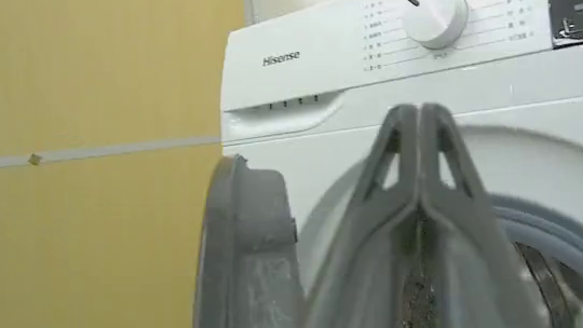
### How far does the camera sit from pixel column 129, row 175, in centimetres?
roughly 112.4 cm

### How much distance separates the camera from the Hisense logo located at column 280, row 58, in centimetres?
roughly 57.7 cm

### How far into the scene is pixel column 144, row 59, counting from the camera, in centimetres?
roughly 113.1 cm

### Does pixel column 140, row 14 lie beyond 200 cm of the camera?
no

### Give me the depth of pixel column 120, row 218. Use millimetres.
roughly 1116 mm

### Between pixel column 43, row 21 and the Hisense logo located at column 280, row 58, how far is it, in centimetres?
roughly 62.2 cm

